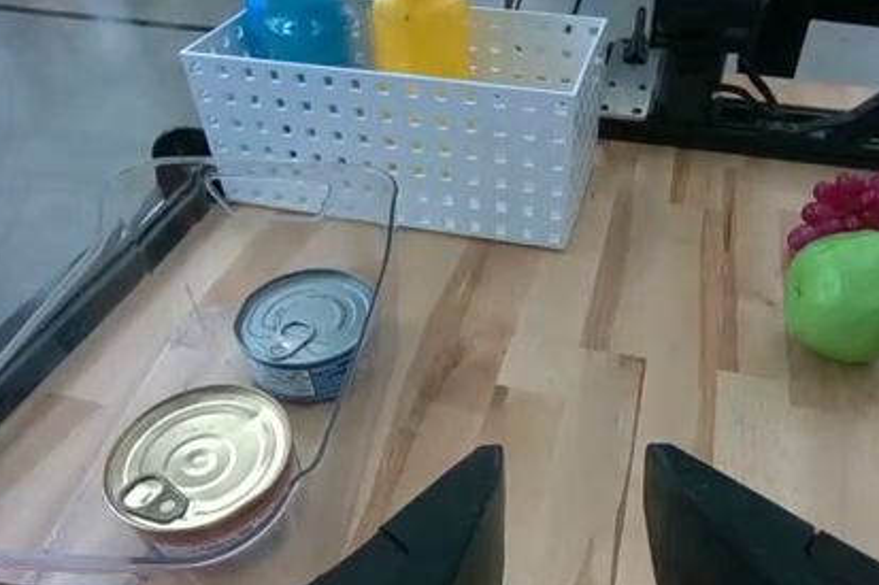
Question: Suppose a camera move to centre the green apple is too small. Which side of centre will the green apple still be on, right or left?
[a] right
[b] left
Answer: [a] right

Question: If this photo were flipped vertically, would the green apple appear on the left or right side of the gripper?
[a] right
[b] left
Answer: [a] right

